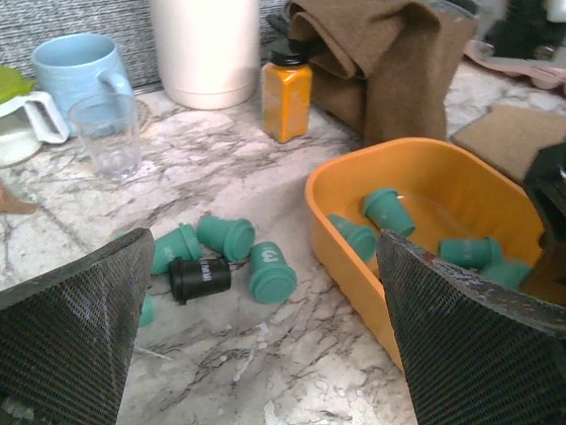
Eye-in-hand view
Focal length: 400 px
With respect to the fingers, the small amber bottle is located on the right.
The lateral shift required before the jaws line up with the shallow orange plastic storage basket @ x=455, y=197 is 17.9 cm right.
The shallow orange plastic storage basket appears at a camera distance of 36.3 cm.
The axial distance from the jaws to the small amber bottle is 26.8 cm.
